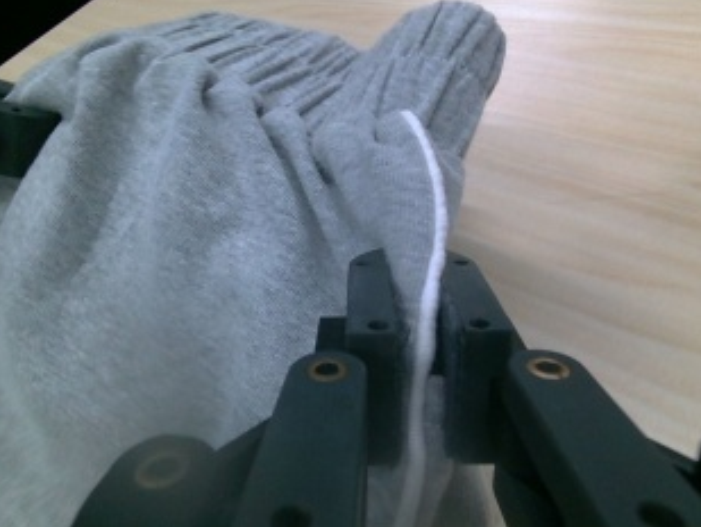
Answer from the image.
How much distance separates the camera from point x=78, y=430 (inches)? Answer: About 4.5 in from the camera.
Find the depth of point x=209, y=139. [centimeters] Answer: Maybe 14.1 cm.
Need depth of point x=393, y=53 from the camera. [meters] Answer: 0.164 m from the camera.
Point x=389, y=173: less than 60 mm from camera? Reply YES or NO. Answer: NO.
